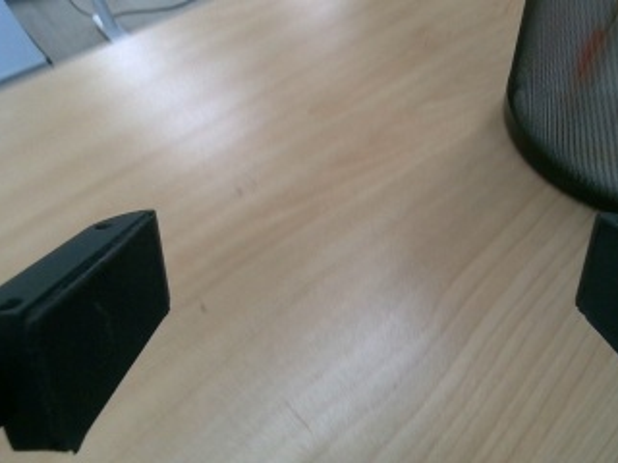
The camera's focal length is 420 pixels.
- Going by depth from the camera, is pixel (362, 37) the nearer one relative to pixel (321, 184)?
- No
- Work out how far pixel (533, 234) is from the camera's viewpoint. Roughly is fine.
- Around 226 millimeters
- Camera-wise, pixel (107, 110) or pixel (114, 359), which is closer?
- Pixel (114, 359)
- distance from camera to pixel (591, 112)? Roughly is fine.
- Around 208 millimeters
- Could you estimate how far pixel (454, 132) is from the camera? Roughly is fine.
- Around 281 millimeters
